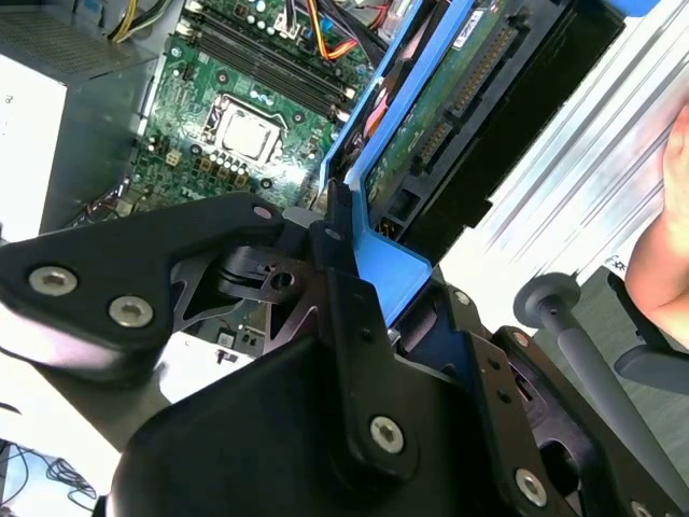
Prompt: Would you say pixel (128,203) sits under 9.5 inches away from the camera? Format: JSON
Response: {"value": false}

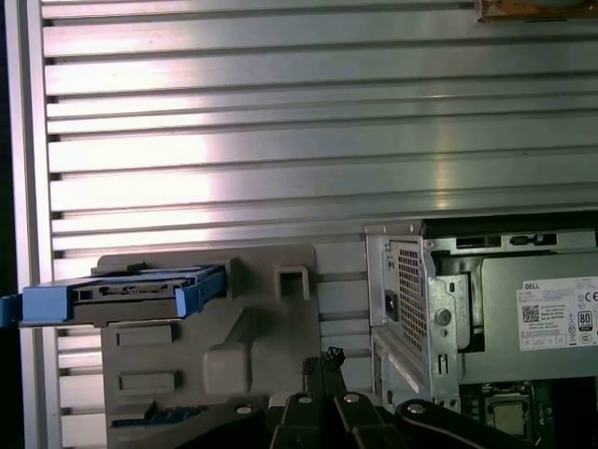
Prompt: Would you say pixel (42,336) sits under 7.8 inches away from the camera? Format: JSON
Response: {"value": false}

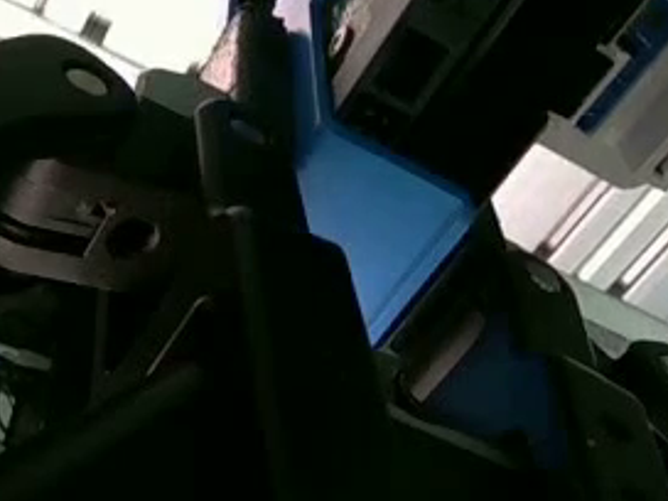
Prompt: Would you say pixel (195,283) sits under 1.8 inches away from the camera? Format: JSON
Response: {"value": false}

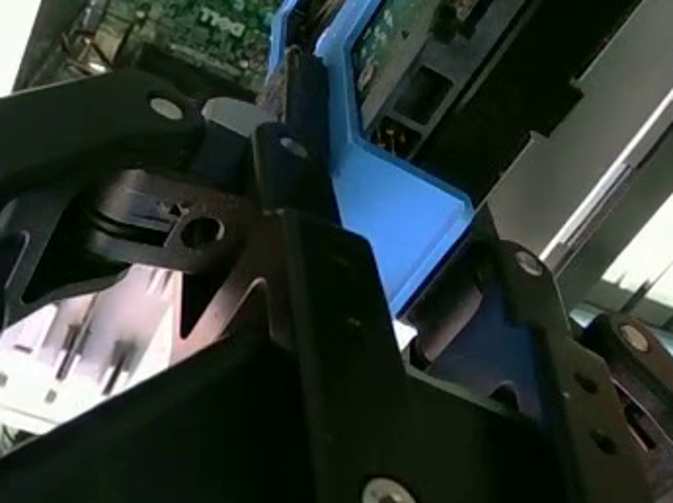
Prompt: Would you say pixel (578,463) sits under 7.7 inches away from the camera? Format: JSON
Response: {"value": true}

